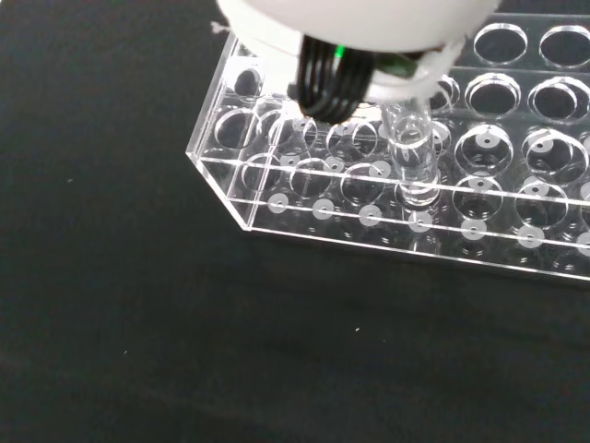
How far is the point at (251, 354) from where the picture was taken? I need it in inches.
10.3 in
How far is the point at (171, 300) from where the picture was taken? I need it in inches.
11.2 in
How far is the point at (483, 263) from where the picture was taken? I need it in inches.
10.0 in
How far is the point at (276, 315) from where the picture was taken? I need it in inches.
10.6 in
How far is the point at (96, 309) from where the picture was taken? I need it in inches.
11.5 in
How far is the point at (297, 420) from where the picture was taken? I need it in inches.
9.7 in
